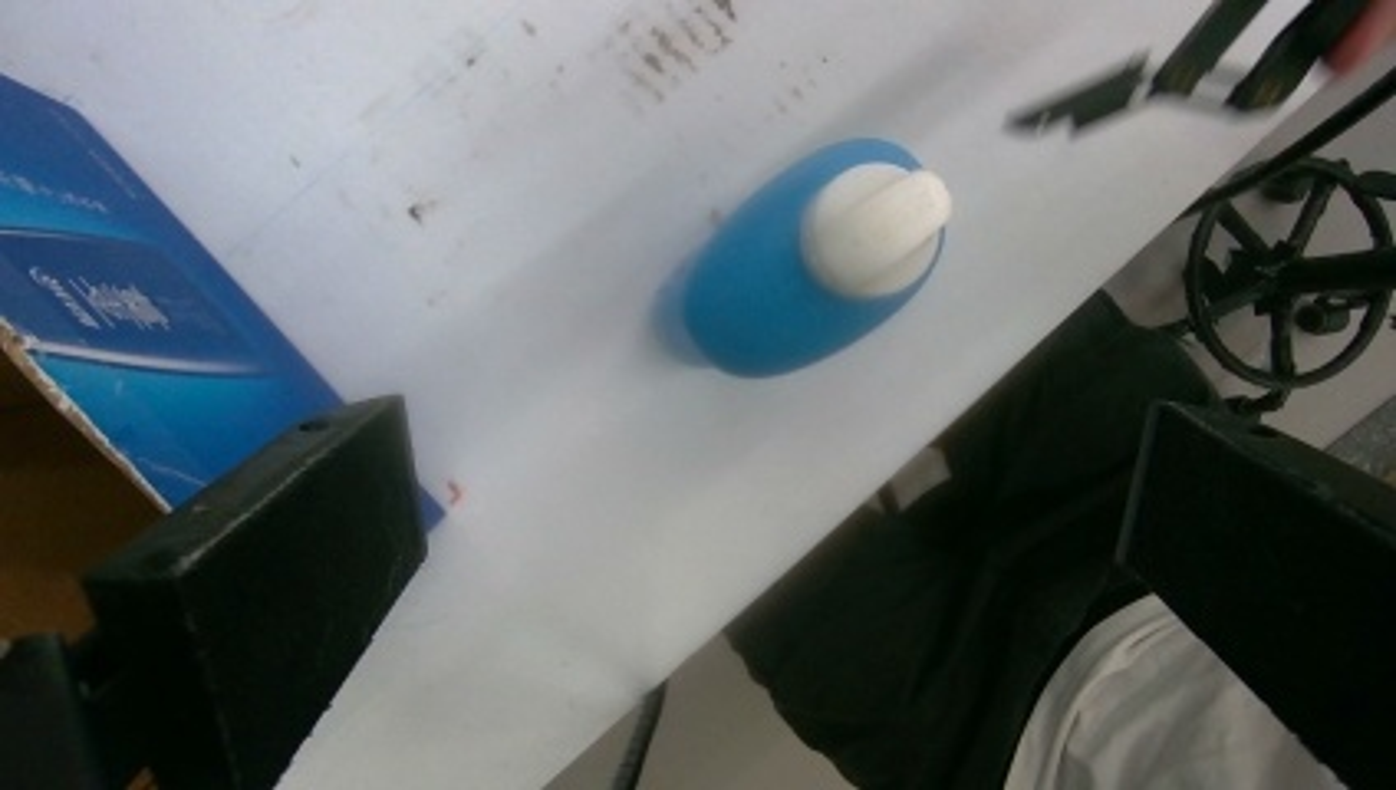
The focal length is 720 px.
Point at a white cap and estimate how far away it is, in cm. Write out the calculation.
Position in the image: (880, 212)
Opposite edges: (865, 298), (884, 164)
Span in the image = √((884 − 865)² + (298 − 164)²) = 135 px
Actual span ≈ 3.3 cm
Depth = focal length × actual span / span in the image = 720 × 3.3 / 135 = 17.6 cm
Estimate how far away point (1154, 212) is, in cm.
38.9
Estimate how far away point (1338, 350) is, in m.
1.143
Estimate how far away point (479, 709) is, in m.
0.362
